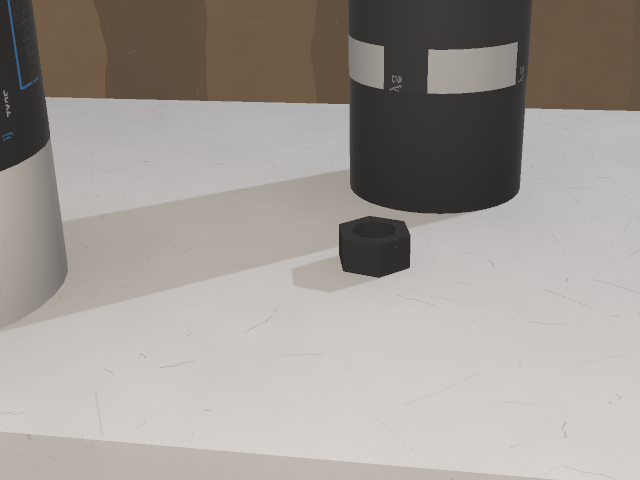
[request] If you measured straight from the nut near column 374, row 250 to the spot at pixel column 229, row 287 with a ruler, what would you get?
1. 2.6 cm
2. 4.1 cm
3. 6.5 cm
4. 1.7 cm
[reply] 2
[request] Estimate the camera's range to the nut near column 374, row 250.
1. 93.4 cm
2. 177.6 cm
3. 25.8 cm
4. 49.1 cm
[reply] 3
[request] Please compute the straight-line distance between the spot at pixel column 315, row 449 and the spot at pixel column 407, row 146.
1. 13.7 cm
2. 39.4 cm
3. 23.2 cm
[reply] 1
